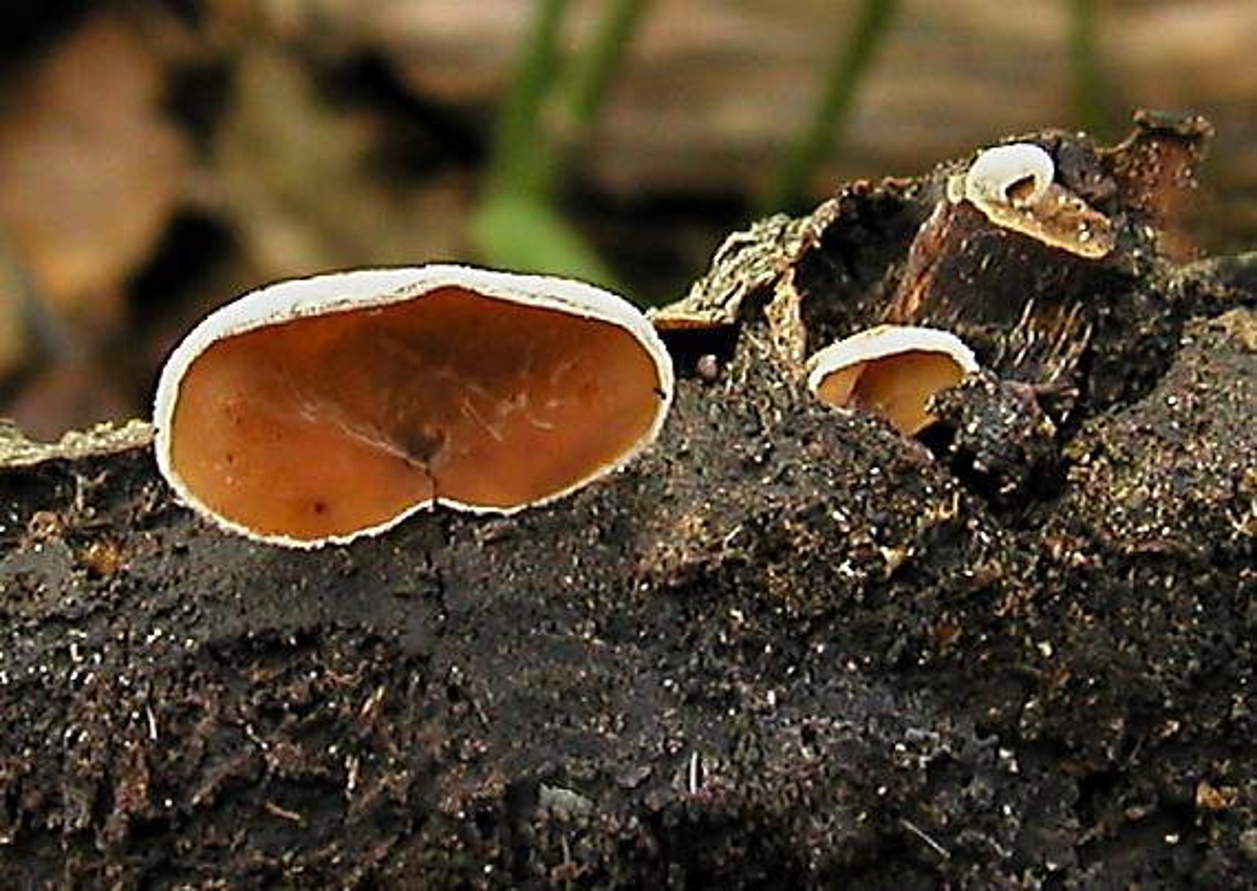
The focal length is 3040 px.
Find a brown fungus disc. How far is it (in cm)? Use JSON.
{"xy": [404, 400], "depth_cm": 17.2}
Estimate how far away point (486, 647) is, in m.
0.174
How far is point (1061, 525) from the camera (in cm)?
17.9
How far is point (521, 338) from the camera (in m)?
0.170
